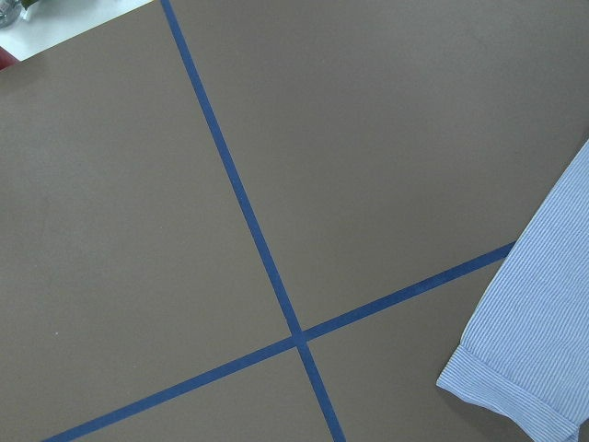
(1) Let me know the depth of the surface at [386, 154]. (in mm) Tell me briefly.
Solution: From the viewpoint of this photo, the surface at [386, 154] is 415 millimeters away.
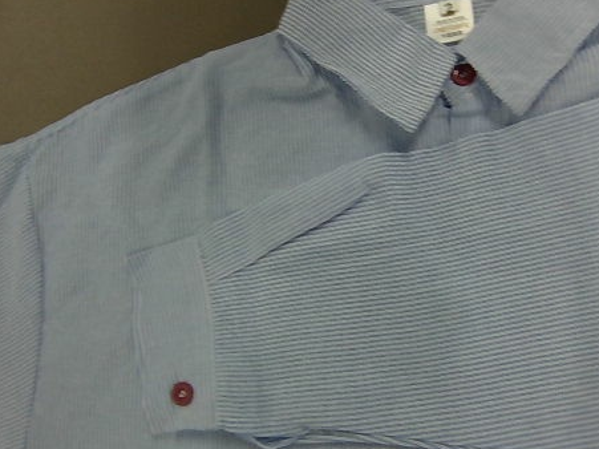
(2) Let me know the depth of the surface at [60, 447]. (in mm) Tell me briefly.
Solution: From the viewpoint of this photo, the surface at [60, 447] is 356 millimeters away.
